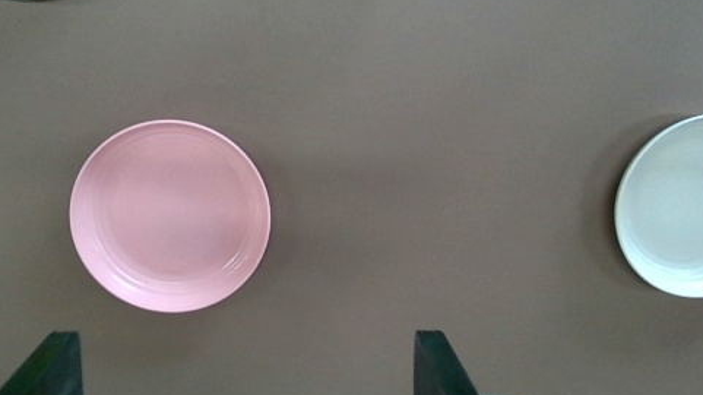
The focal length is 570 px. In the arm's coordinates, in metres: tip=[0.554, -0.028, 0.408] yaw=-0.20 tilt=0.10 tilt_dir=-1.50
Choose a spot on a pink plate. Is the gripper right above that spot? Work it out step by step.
Pink plate: pixel (168, 207)
Where the gripper would land: (264, 117)
Offset right in the image ~ -0.101 m
Offset up in the image ~ -0.091 m
Image right, in the arm's axes = (cos(yaw), sin(yaw)) = (cos(-0.20), sin(-0.20)) = (0.980, -0.199)
Image up, in the arm's axes = (-sin(yaw), cos(yaw)) = (0.199, 0.980)
Move = offset right * image right + offset up * image up = -0.101 * (0.980, -0.199) + (-0.091) * (0.199, 0.980) = (-0.117, -0.069) m
Target = tip + move = (0.554, -0.028) + (-0.117, -0.069) = (0.437, -0.097) m
Length of the move = sqrt((-0.117)**2 + (-0.069)**2) = 0.136 m
Lined up (within 0.02 m)? 0.136 >= 0.02, so no
